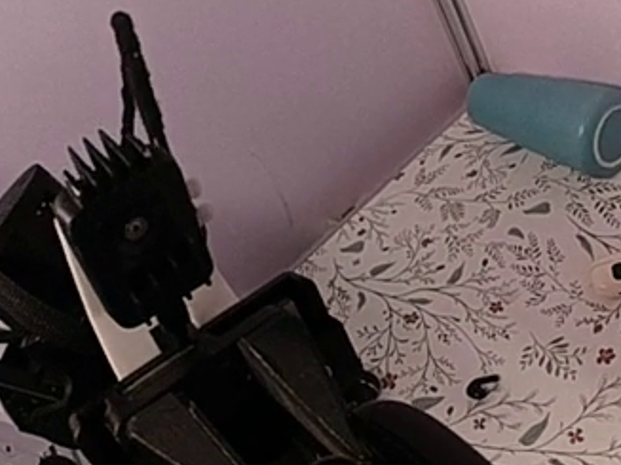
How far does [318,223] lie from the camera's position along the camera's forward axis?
34.76 inches

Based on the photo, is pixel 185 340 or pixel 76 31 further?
pixel 76 31

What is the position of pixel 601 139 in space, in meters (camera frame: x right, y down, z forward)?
(0.296, -0.095, 0.612)

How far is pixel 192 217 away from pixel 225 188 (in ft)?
2.04

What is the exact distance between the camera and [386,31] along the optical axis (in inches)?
33.10

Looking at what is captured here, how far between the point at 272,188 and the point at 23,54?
35.5 cm

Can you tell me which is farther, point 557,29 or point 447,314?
point 557,29

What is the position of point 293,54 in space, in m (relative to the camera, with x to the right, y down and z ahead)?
(-0.023, -0.221, 0.784)

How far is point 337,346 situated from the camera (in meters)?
0.23

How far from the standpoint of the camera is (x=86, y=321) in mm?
260

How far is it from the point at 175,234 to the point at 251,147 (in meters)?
0.63

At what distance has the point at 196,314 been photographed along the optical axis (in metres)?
0.23

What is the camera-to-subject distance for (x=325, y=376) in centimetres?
19.1

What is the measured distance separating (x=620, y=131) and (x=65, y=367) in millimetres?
574

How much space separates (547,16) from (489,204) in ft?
0.85

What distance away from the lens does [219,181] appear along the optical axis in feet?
2.59

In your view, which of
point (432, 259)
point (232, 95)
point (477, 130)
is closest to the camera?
point (432, 259)

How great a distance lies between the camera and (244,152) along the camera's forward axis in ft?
2.60

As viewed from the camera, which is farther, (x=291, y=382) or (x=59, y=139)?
(x=59, y=139)

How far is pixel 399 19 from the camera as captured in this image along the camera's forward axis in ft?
2.77

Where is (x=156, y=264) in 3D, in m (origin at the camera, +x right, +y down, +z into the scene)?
(-0.044, 0.009, 0.182)

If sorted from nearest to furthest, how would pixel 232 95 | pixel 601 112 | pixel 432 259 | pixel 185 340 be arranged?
pixel 185 340 < pixel 601 112 < pixel 432 259 < pixel 232 95

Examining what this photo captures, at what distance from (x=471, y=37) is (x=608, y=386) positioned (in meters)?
0.58
